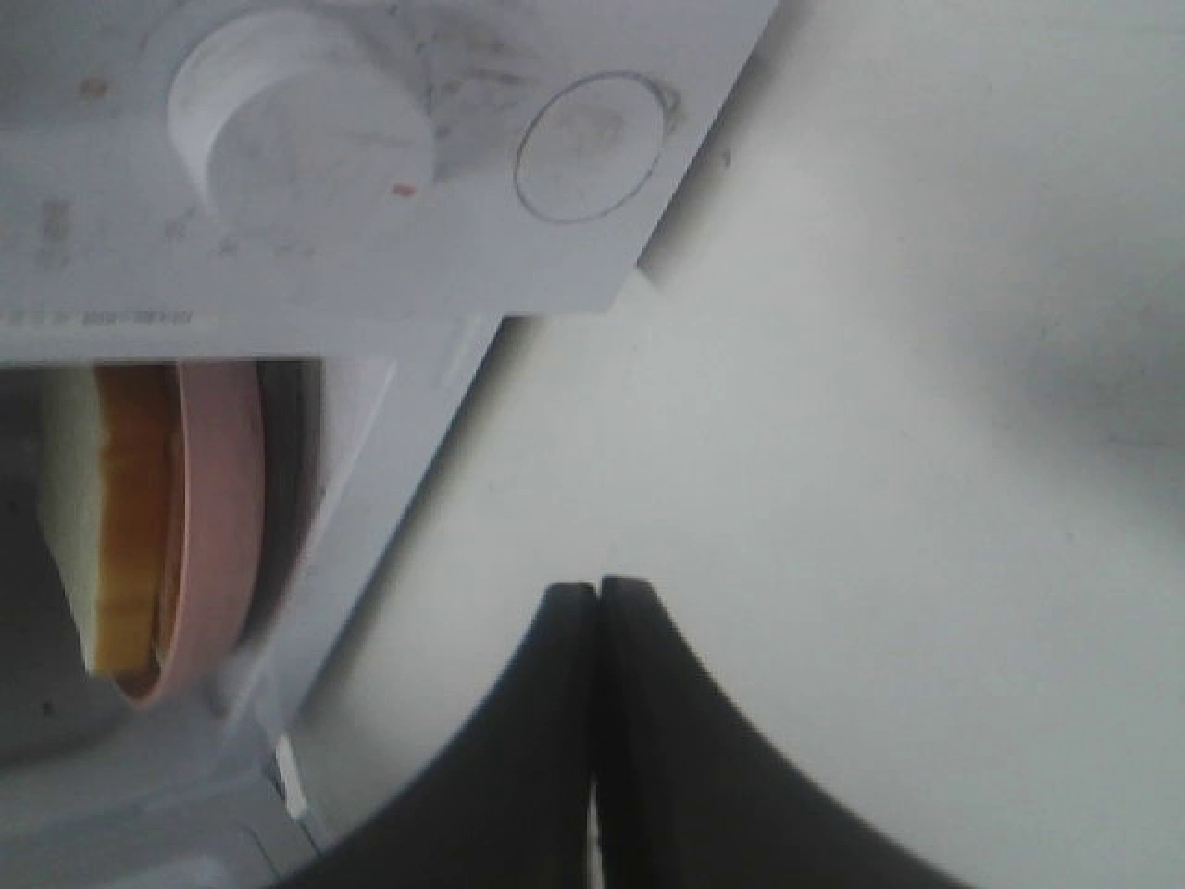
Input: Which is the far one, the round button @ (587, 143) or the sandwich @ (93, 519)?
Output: the sandwich
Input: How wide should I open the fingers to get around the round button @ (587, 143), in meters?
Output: 0.03 m
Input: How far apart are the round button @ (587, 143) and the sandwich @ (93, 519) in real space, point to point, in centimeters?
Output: 23 cm
